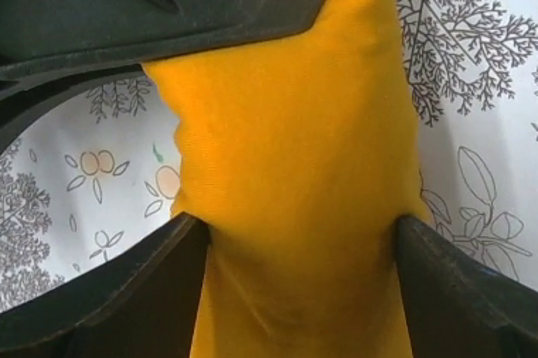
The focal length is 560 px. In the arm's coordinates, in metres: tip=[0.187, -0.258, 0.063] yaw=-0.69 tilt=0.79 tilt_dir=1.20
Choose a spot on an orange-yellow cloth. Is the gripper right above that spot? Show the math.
Orange-yellow cloth: pixel (298, 128)
Going straight down, the gripper lands at: (299, 224)
Offset right in the picture ≈ 0.001 m
Offset up in the picture ≈ 0.027 m
Picture right, in the arm's axes = (cos(yaw), sin(yaw)) = (cos(-0.69), sin(-0.69)) = (0.771, -0.637)
Picture up, in the arm's axes = (-sin(yaw), cos(yaw)) = (0.637, 0.771)
Move = offset right × picture right + offset up × picture up = 0.001 × (0.771, -0.637) + 0.027 × (0.637, 0.771) = (0.018, 0.020) m
Target = tip + move = (0.187, -0.258) + (0.018, 0.020) = (0.205, -0.238) m
Length of the move = √(0.018² + 0.020²) = 0.027 m
Lined up (within 0.02 m)? 0.027 ≥ 0.02, so no
